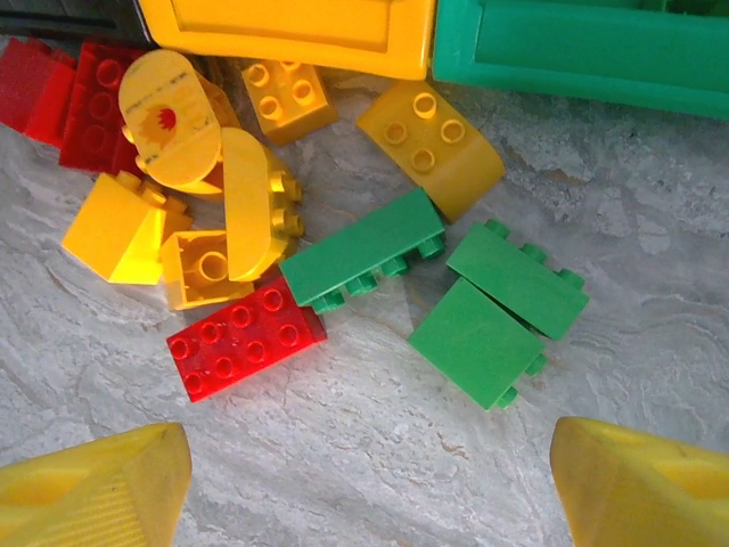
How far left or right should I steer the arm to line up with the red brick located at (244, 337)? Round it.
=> Left 2 inches
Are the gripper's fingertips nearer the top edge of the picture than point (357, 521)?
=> Yes
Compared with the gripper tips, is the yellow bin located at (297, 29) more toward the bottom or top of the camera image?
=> Top
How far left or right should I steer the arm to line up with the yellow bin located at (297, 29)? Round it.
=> Left 1 inch
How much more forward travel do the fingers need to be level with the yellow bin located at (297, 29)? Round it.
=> 5 inches
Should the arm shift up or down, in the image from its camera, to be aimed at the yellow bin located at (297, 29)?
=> Up
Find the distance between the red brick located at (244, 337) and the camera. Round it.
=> 8 inches
